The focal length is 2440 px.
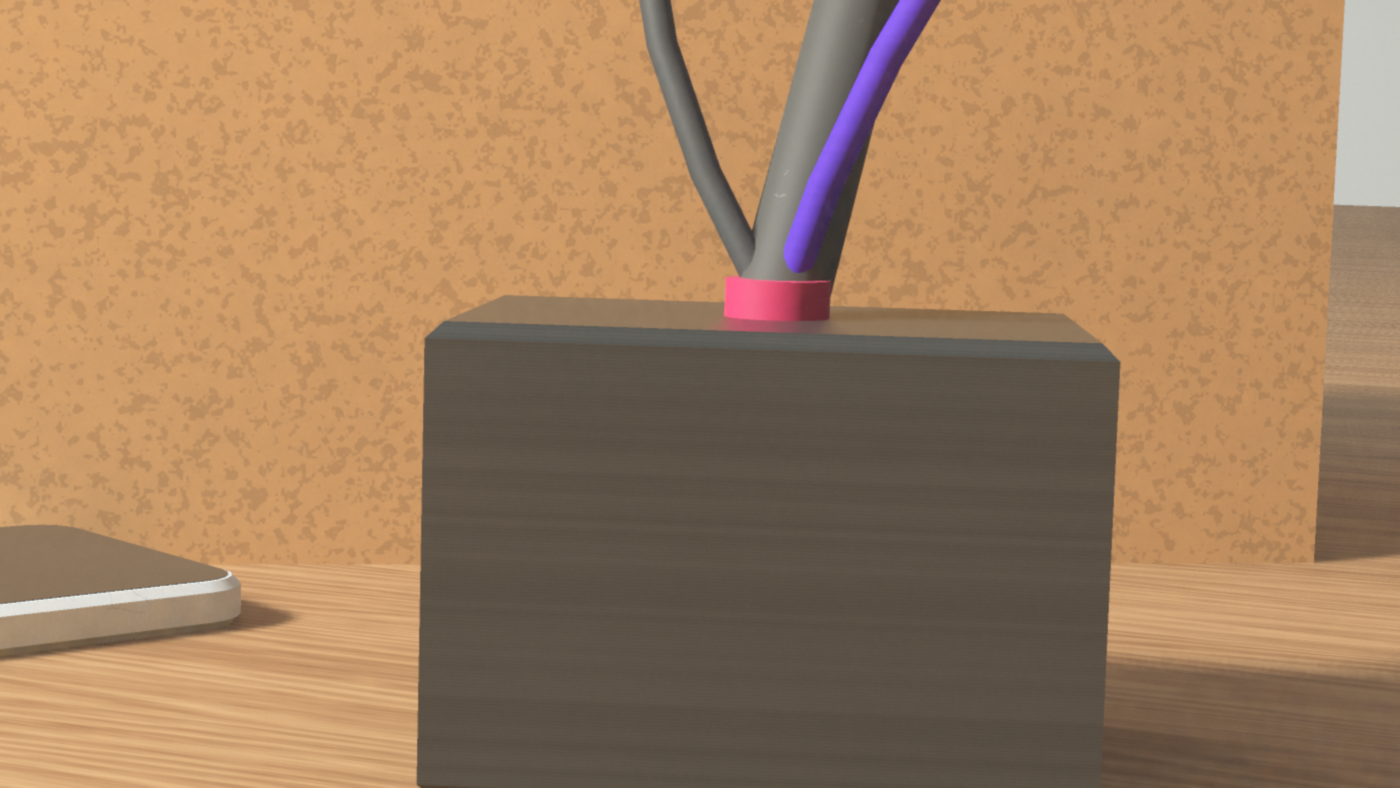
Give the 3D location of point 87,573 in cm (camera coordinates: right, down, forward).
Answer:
(-10.1, 3.0, 40.3)

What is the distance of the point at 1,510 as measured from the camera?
1.485ft

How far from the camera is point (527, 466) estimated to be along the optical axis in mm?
296

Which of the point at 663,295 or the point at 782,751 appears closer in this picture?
the point at 782,751

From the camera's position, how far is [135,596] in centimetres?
38.9

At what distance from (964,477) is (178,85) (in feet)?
0.70

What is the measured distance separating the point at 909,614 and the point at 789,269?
0.05 metres

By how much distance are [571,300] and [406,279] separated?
0.411ft

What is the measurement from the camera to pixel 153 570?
1.335ft

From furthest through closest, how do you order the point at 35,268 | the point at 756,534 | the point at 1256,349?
the point at 1256,349, the point at 35,268, the point at 756,534

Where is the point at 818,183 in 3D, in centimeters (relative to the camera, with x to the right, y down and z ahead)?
(1.5, -2.7, 31.4)

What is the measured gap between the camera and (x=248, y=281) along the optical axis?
17.96 inches

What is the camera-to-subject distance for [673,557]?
0.972ft

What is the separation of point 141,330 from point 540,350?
0.18 metres

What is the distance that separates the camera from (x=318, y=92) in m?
0.46

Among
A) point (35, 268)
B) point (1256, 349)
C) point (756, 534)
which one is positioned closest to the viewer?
point (756, 534)

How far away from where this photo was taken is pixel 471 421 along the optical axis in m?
0.30

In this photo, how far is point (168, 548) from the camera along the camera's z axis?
1.505ft

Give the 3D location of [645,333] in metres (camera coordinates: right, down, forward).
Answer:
(-0.007, -0.007, 0.295)

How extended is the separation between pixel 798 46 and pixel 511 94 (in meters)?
0.06

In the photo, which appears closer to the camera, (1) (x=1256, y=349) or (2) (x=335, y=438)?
(2) (x=335, y=438)

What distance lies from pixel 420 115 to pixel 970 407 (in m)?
0.20
